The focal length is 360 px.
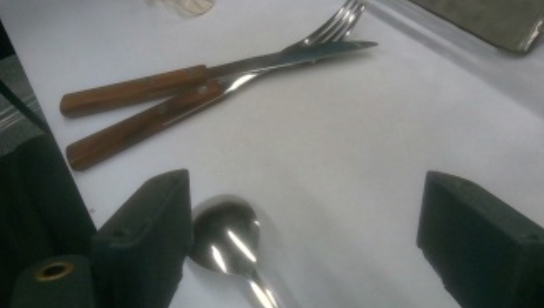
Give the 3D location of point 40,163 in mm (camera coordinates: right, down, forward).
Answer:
(-193, 9, 300)

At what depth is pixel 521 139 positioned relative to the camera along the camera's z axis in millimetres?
183

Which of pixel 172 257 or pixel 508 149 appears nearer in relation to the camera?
pixel 172 257

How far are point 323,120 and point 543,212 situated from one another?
114mm

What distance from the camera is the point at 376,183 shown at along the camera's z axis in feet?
0.594

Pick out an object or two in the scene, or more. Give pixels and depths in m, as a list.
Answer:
- round silver metal spoon [227, 237]: 0.163 m

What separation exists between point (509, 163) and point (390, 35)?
110mm

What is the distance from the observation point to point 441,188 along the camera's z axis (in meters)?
0.088

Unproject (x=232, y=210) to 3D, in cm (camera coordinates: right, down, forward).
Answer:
(-1.9, 2.7, 17.3)

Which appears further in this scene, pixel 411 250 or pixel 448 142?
pixel 448 142

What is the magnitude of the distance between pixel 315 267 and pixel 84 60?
22.4 centimetres

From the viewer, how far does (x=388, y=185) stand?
0.589 ft

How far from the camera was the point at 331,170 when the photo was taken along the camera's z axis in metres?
0.189

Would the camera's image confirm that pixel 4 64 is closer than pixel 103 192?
No

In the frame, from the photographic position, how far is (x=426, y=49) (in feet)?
0.746

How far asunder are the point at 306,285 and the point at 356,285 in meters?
0.022

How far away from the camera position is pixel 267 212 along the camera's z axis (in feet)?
0.593

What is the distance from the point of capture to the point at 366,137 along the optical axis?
0.197 meters
